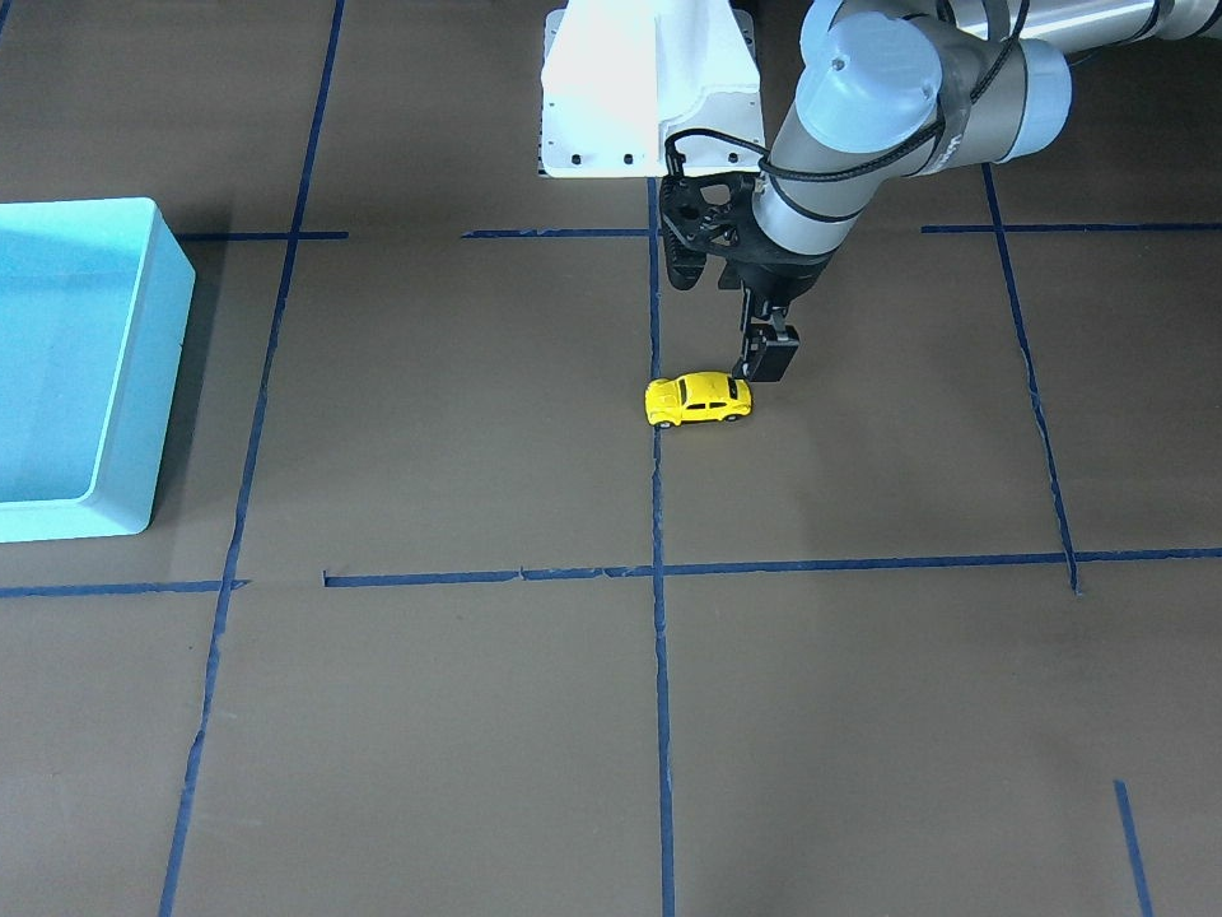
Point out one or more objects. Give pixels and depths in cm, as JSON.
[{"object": "turquoise plastic bin", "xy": [45, 345], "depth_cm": 89.6}]
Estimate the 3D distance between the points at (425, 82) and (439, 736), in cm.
77.6
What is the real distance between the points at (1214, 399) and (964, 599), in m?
0.367
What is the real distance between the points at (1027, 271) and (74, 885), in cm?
107.5
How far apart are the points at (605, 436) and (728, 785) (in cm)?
35.3
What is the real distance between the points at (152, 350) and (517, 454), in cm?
35.5
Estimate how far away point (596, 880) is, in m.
0.725
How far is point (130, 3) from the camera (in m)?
1.106
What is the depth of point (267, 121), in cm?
103.1
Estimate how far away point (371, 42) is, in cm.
109.2
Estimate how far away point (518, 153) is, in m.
1.026
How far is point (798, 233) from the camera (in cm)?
60.3
